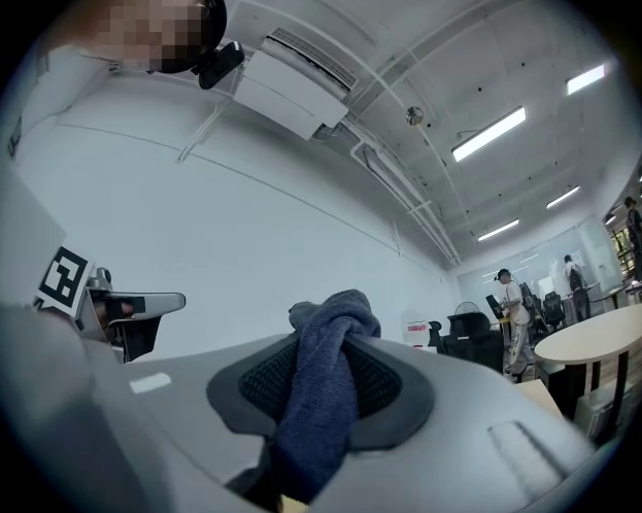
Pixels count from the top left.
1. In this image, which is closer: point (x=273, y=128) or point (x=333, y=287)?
point (x=333, y=287)
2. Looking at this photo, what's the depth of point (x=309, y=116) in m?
1.17
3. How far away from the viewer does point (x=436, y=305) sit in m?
2.63
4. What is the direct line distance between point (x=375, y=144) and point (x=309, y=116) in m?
0.76
